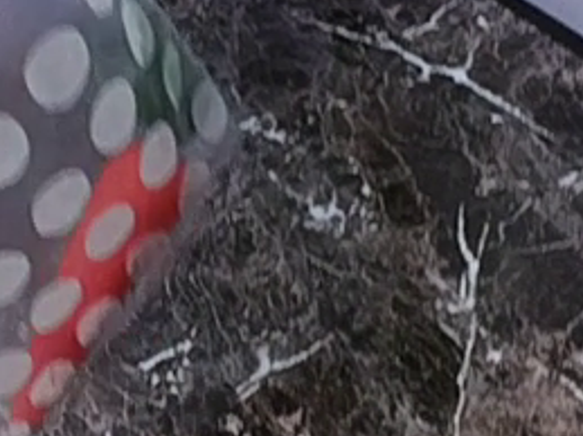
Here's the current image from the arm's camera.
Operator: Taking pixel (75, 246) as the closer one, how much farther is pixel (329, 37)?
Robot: 31.7 cm
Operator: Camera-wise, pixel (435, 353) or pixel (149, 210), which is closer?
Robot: pixel (149, 210)
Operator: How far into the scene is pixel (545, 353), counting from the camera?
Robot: 42.8 cm
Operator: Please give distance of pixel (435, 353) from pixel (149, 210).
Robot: 19.3 cm
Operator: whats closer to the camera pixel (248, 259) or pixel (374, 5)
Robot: pixel (248, 259)
